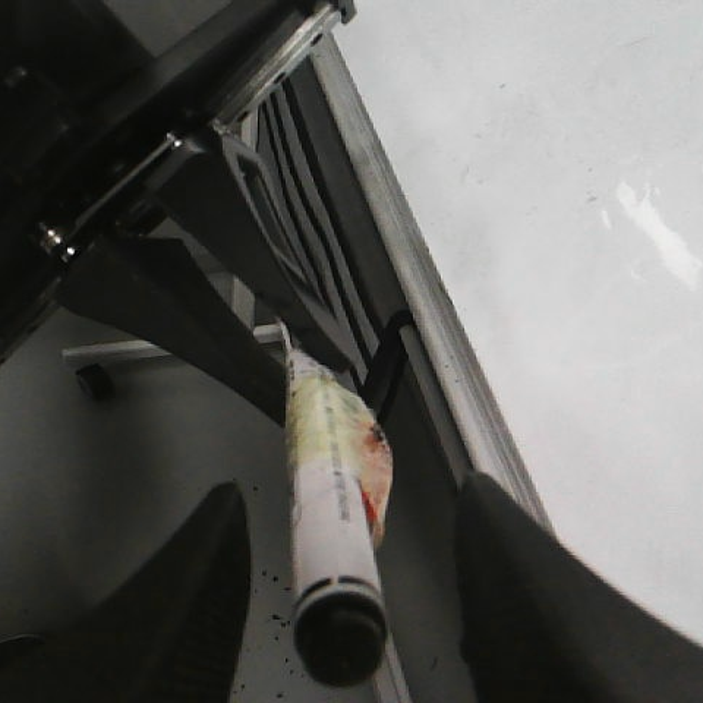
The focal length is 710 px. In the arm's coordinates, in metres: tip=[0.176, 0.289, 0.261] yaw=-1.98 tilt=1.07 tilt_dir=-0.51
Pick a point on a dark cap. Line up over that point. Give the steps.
Dark cap: at (339, 634)
Spot straight below the gripper: (360, 531)
Gap right in the picture ≈ -0.005 m
Gap up in the picture ≈ -0.019 m
Picture right, in the arm's axes = (cos(yaw), sin(yaw)) = (cos(-1.98), sin(-1.98)) = (-0.398, -0.917)
Picture up, in the arm's axes = (-sin(yaw), cos(yaw)) = (0.917, -0.398)
Move = gap right · picture right + gap up · picture up = -0.005 · (-0.398, -0.917) + (-0.019) · (0.917, -0.398) = (-0.015, 0.012) m
Target = tip + move = (0.176, 0.289) + (-0.015, 0.012) = (0.161, 0.301) m
Length of the move = √((-0.015)² + 0.012²) = 0.019 m
Lined up to begin with (within 0.02 m)? 0.019 < 0.02, so yes
